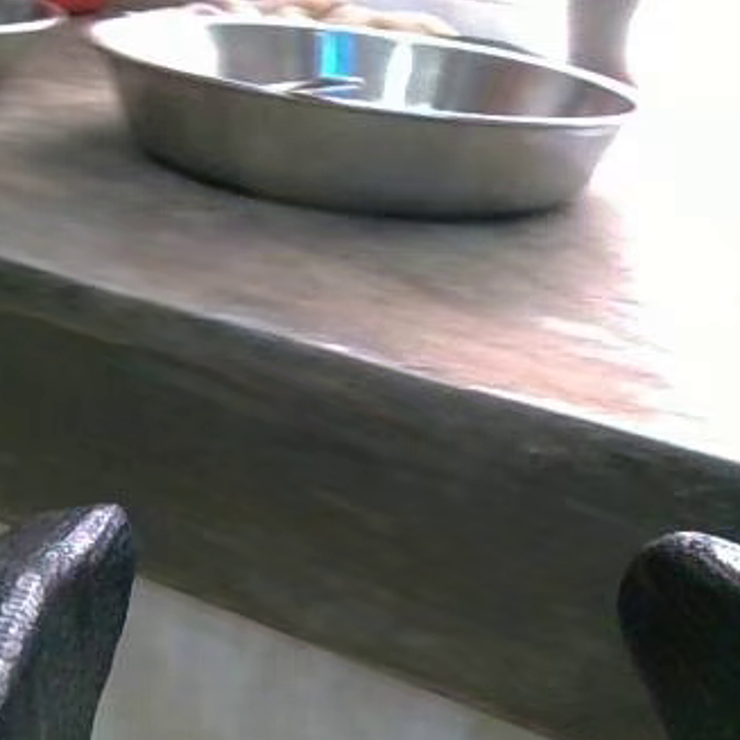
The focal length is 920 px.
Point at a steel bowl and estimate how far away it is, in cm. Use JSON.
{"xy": [336, 118], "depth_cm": 23.7}
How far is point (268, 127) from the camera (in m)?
0.246
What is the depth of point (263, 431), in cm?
19.8
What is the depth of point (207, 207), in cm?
25.9
